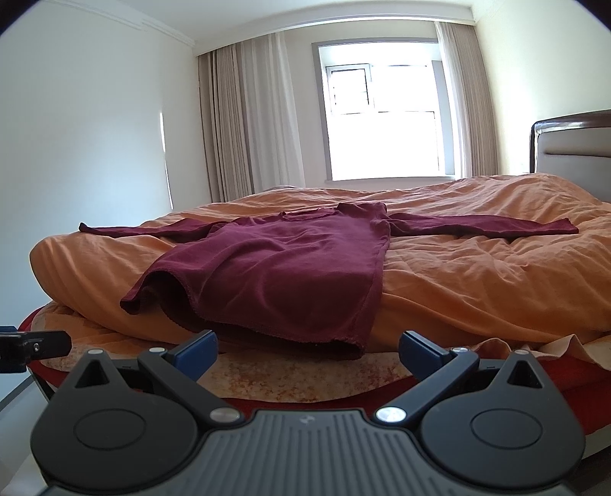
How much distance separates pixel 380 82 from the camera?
10.137 feet

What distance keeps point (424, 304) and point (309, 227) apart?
0.357 m

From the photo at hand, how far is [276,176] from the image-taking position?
2.947 metres

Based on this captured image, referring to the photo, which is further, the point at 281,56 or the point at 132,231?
the point at 281,56

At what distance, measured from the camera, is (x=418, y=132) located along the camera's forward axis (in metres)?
3.183

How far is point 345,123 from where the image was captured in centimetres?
333.7

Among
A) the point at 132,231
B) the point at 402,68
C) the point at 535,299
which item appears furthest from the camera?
the point at 402,68

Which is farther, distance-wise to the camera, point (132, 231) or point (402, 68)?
point (402, 68)

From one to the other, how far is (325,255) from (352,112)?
357.3 centimetres

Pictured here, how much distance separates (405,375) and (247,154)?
10.182 ft

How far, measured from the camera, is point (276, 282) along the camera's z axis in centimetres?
31.4

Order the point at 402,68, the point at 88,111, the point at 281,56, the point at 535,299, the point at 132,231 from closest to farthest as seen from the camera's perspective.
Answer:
the point at 535,299, the point at 132,231, the point at 88,111, the point at 281,56, the point at 402,68

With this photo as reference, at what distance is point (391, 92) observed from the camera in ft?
10.179

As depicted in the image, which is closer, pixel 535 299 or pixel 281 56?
pixel 535 299

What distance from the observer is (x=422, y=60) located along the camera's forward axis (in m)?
2.723

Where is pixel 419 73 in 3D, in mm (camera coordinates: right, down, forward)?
(1477, -2533, 2911)

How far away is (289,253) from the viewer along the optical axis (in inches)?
15.27

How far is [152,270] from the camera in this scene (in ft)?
0.943

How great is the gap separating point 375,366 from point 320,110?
9.974ft

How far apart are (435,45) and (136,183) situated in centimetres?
342.6

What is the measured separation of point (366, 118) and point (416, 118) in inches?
26.29

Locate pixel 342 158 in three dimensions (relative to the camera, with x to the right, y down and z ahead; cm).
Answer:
(43.3, -131.6, 332.9)

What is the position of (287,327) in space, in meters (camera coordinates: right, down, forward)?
(-0.020, 0.062, 0.274)
